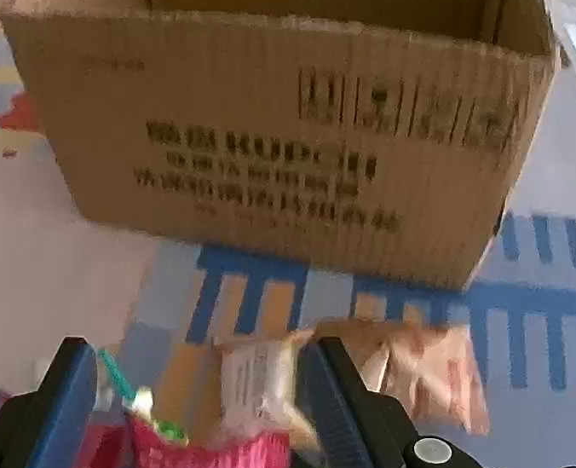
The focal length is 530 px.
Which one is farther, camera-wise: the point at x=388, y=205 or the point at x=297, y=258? the point at x=297, y=258
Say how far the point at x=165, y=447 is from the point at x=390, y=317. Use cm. 13.4 centimeters
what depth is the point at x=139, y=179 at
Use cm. 25.9 centimeters
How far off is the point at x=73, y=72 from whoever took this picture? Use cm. 20.8 centimeters
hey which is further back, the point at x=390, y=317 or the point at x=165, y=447 the point at x=390, y=317
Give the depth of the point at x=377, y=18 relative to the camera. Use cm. 30.4 centimeters
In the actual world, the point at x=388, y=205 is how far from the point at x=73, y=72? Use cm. 15.0 centimeters
